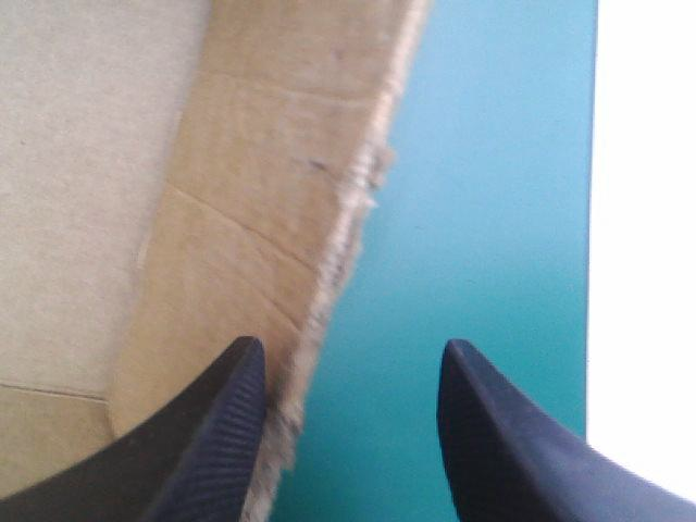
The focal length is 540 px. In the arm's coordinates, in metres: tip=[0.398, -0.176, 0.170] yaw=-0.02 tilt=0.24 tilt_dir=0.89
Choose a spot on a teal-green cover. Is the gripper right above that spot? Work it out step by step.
Teal-green cover: at (474, 256)
Spot straight below the gripper: (313, 271)
Offset right in the image: about 0.071 m
Offset up in the image: about 0.004 m
Image right, in the arm's axes = (cos(yaw), sin(yaw)) = (cos(-0.02), sin(-0.02)) = (1.000, -0.020)
Image up, in the arm's axes = (-sin(yaw), cos(yaw)) = (0.020, 1.000)
Move = offset right * image right + offset up * image up = 0.071 * (1.000, -0.020) + 0.004 * (0.020, 1.000) = (0.071, 0.003) m
New position = tip + move = (0.398, -0.176) + (0.071, 0.003) = (0.469, -0.173) m
Length of the move = sqrt(0.071^2 + 0.003^2) = 0.071 m
Lined up (within 0.02 m)? 0.071 >= 0.02, so no
